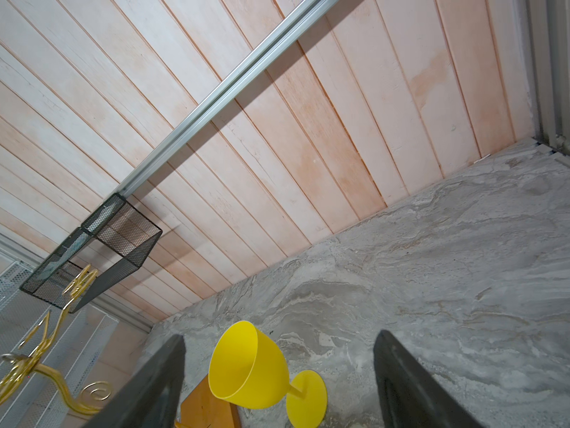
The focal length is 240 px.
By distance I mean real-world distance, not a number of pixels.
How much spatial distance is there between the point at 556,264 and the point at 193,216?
0.650 m

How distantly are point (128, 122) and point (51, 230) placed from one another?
45.5cm

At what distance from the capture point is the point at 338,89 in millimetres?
414

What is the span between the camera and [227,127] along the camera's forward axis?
47.9 centimetres

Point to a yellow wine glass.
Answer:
[248, 364]

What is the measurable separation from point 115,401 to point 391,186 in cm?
53.4

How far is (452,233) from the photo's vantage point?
0.407 meters

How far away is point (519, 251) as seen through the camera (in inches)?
13.19

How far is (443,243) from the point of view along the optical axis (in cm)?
40.7

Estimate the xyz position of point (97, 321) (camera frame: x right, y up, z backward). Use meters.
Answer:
(-0.554, -0.296, -0.685)

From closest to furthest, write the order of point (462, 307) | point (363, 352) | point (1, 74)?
point (462, 307) < point (363, 352) < point (1, 74)

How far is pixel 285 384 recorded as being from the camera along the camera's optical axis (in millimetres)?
319

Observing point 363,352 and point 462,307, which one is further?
point 363,352

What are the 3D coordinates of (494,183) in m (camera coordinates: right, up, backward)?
(0.354, 0.048, -0.416)

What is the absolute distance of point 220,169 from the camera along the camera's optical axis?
0.535m

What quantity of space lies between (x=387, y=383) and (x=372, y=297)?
0.365m

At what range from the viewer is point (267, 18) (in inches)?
14.29

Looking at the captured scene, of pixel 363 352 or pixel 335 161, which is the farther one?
pixel 335 161
